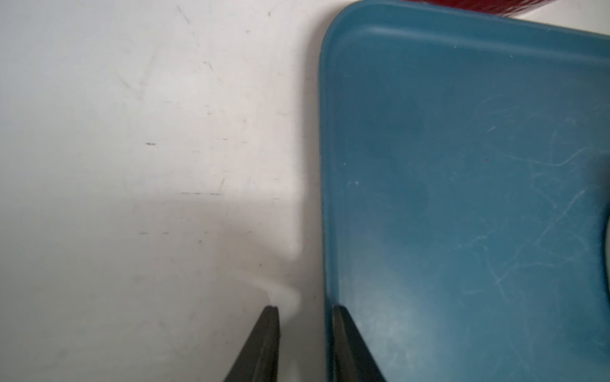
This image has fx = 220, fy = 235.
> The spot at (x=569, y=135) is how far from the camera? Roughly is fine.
13 cm.
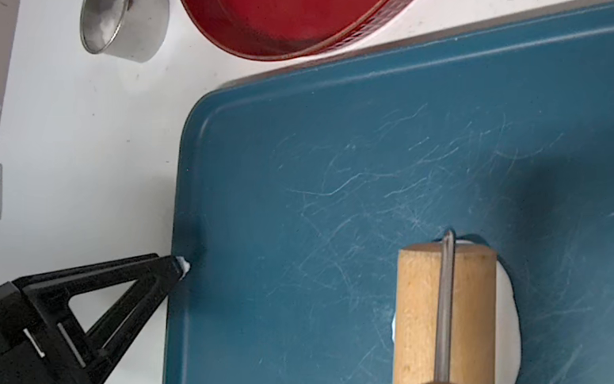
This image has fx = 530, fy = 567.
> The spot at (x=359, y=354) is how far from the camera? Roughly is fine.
31 cm.
